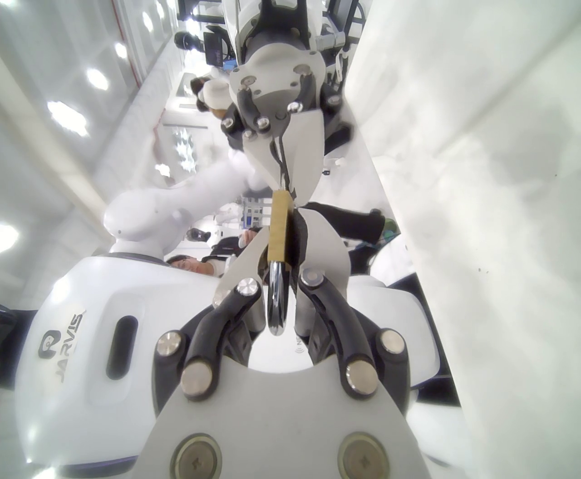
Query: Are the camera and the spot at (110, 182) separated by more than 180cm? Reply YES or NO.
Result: YES
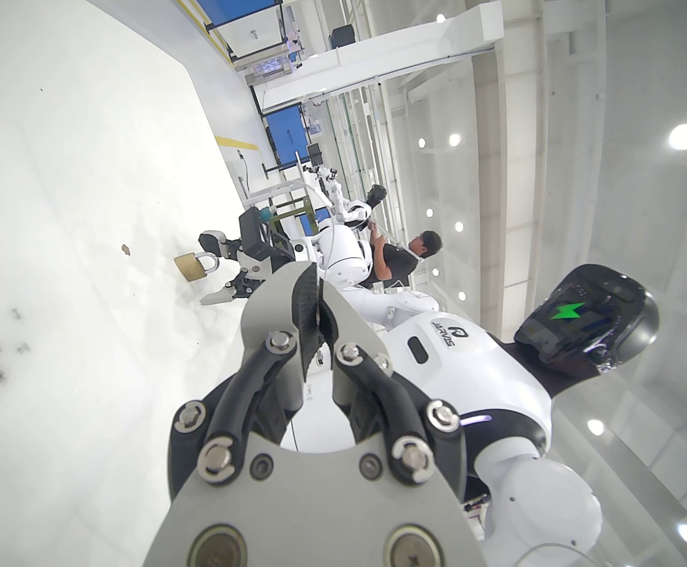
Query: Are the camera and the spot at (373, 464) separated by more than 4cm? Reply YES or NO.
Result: YES
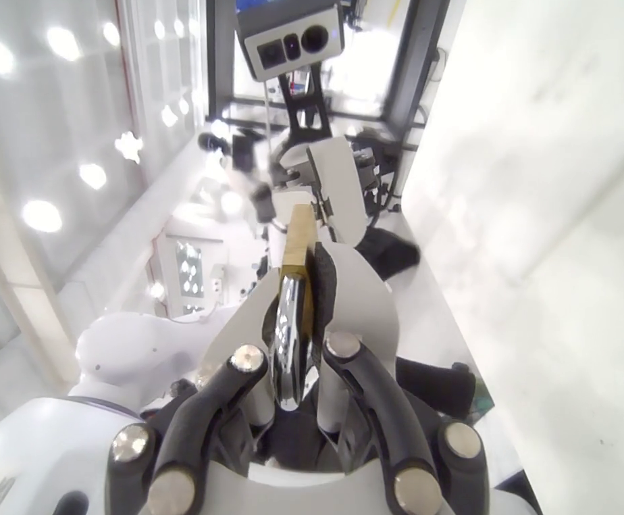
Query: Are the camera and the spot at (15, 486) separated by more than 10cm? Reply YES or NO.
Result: YES
